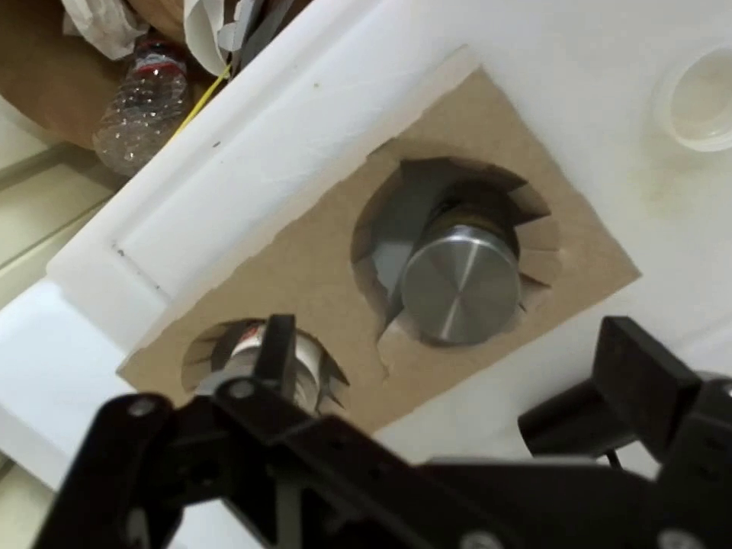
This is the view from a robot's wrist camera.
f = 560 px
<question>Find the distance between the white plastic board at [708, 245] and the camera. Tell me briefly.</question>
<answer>It's roughly 29.8 cm from the lens.</answer>
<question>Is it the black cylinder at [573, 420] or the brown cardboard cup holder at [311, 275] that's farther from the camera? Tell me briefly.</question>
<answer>That's the black cylinder.</answer>
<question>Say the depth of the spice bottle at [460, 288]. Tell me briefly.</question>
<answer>It's roughly 20.7 cm from the lens.</answer>
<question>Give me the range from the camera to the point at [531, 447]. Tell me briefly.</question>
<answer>It's roughly 32.9 cm from the lens.</answer>
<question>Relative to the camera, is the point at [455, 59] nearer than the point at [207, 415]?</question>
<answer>No</answer>
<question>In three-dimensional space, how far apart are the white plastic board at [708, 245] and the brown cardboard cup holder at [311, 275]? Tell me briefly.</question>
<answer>I get 20.9 cm.</answer>
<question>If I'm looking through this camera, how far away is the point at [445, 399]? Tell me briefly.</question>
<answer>I'd say 35.6 cm.</answer>
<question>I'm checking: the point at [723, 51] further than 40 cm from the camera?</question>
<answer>No</answer>
